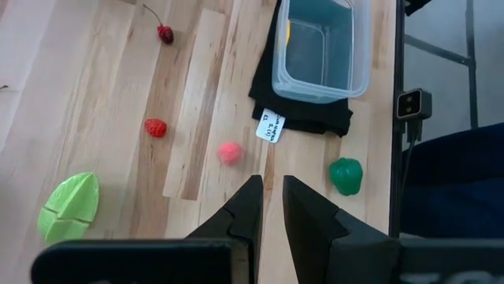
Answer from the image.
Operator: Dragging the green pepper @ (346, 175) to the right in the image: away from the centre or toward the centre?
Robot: Away from the centre
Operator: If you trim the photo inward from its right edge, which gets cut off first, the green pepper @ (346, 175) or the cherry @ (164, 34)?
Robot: The green pepper
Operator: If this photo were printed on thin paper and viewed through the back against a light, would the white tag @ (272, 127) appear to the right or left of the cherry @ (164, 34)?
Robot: Left
